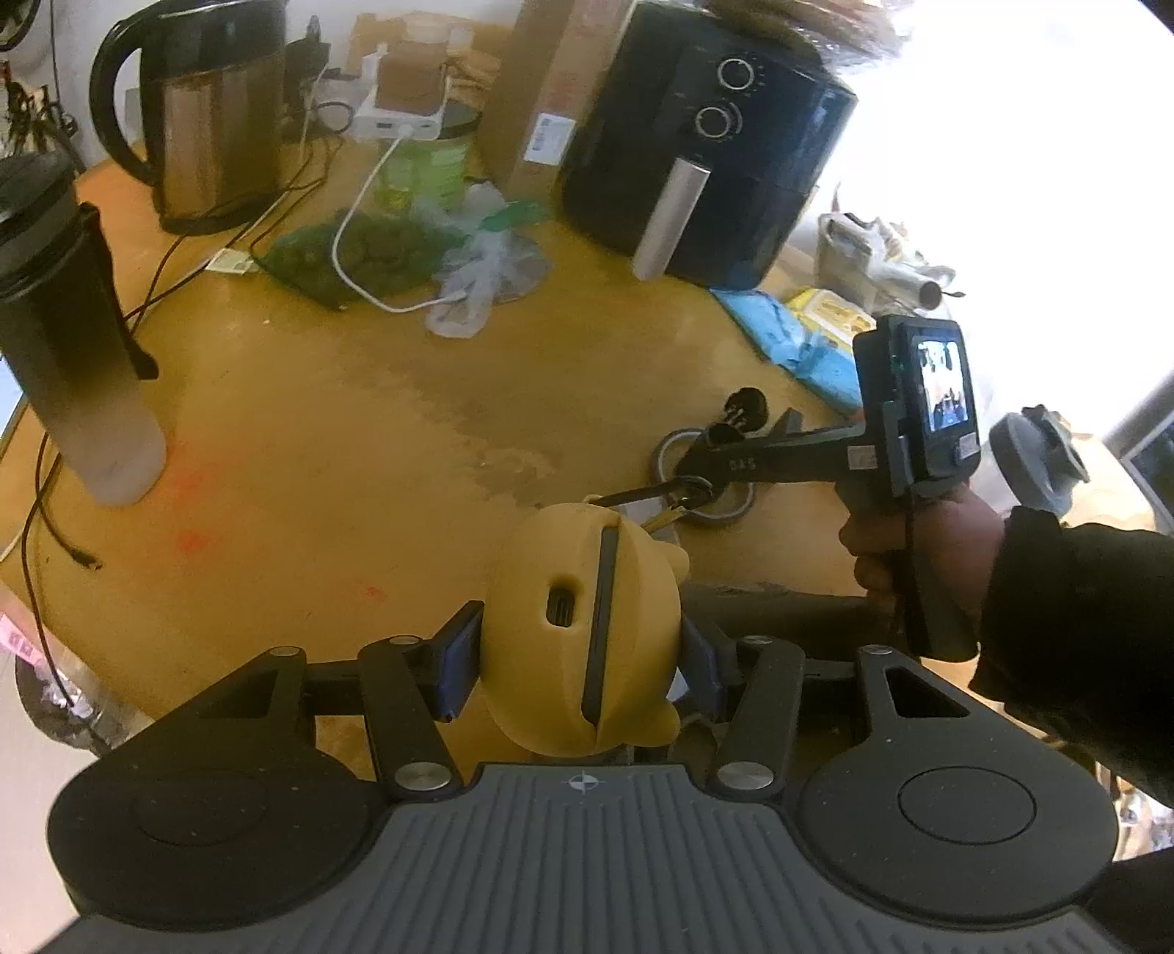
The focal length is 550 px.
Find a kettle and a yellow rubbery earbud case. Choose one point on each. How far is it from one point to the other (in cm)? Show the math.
Kettle: at (213, 111), depth ≈ 33.0 cm
Yellow rubbery earbud case: at (588, 624), depth ≈ 11.5 cm
Difference in the image plane ≈ 52.4 cm
Depth difference = 33.0 − 11.5 = 21.5 cm
Straight-line distance = √(difference in the image plane² + depth difference²) = √(52.4² + 21.5²) = 56.6 cm
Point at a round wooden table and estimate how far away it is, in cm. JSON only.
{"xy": [331, 456], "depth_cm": 33.7}
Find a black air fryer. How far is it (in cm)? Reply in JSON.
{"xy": [705, 140], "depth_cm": 42.3}
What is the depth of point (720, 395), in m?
0.479
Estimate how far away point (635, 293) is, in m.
0.528
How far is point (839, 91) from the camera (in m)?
0.370
